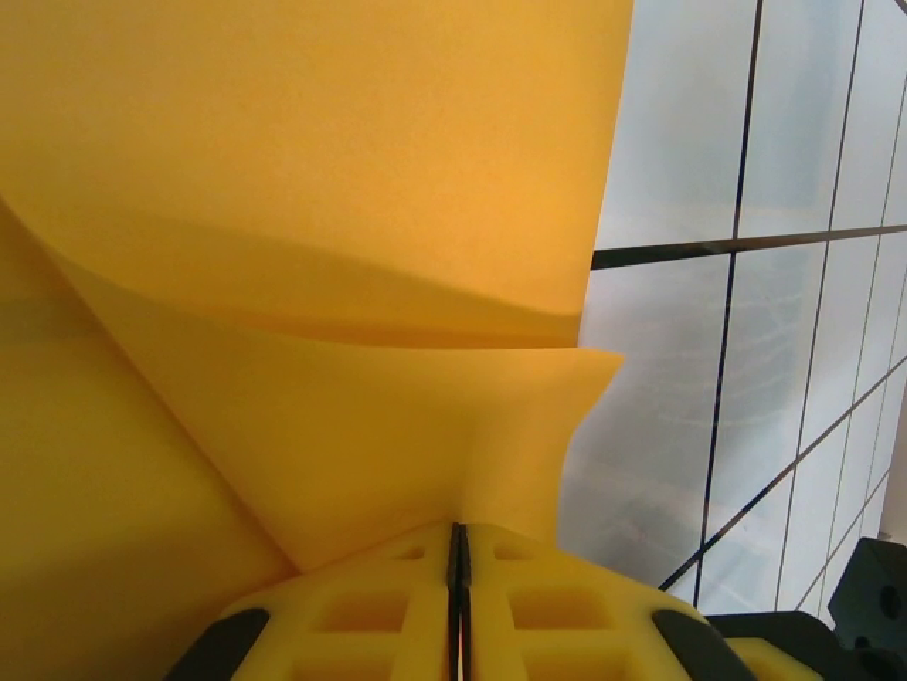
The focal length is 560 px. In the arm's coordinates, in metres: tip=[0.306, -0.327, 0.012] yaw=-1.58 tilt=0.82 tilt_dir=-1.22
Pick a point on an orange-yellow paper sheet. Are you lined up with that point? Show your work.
Orange-yellow paper sheet: at (319, 209)
Where the gripper would land if lowered straight down: (445, 540)
Gap right in the image ≈ -0.021 m
Gap up in the image ≈ 0.054 m
Image right, in the arm's axes = (cos(yaw), sin(yaw)) = (cos(-1.58), sin(-1.58)) = (-0.009, -1.000)
Image up, in the arm's axes = (-sin(yaw), cos(yaw)) = (1.000, -0.009)
Move = gap right × image right + gap up × image up = -0.021 × (-0.009, -1.000) + 0.054 × (1.000, -0.009) = (0.054, 0.021) m
New position = tip + move = (0.306, -0.327) + (0.054, 0.021) = (0.360, -0.306) m
Distance to move = √(0.054² + 0.021²) = 0.058 m
Lined up (within 0.02 m)? 0.058 ≥ 0.02, so no
